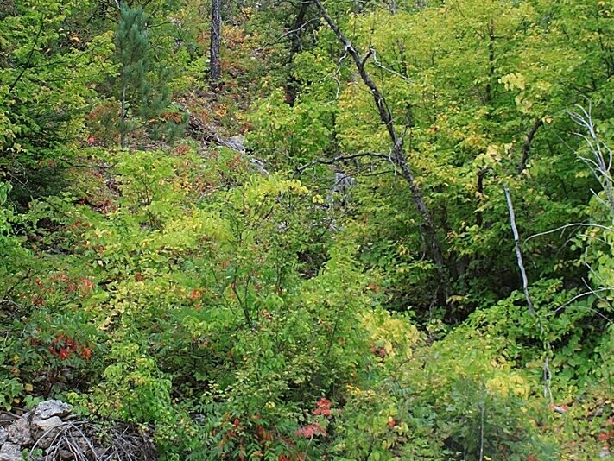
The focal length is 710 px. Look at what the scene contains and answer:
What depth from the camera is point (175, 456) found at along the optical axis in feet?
15.4

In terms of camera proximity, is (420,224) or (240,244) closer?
(240,244)

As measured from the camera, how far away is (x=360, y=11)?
16798mm

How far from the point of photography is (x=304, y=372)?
16.8ft

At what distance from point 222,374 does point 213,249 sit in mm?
948

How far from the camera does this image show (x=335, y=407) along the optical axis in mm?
5224

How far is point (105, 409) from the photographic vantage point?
4725mm

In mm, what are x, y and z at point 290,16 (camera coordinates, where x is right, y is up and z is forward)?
(-382, 4972, 16333)

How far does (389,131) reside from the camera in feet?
25.5

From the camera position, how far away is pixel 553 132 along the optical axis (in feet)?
25.5

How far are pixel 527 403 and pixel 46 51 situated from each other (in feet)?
26.6

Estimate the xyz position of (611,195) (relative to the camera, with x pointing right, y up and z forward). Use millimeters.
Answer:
(2231, 256, 5165)

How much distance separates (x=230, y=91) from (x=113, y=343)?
1261 cm

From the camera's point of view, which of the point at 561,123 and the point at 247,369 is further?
the point at 561,123

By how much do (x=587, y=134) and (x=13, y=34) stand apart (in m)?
6.23

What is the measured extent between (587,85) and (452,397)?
4.16 meters

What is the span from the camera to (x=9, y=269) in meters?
5.51

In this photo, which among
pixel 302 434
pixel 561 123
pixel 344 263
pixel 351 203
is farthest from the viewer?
pixel 351 203

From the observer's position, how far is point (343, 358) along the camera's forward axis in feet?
17.4

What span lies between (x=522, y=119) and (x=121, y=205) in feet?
14.8

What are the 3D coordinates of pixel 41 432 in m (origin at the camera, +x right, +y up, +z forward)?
(-1.78, -1.35, 4.74)

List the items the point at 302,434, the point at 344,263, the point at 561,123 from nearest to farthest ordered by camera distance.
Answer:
1. the point at 302,434
2. the point at 344,263
3. the point at 561,123
